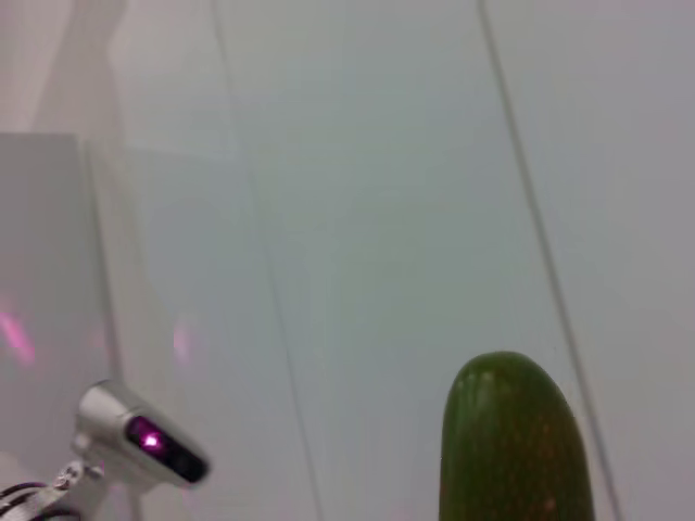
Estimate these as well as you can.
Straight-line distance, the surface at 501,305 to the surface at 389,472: 19.8 centimeters.
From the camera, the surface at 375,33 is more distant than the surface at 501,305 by 7.8 centimeters.
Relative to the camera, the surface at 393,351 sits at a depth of 51.6 centimeters.
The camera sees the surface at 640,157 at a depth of 33.8 centimeters.
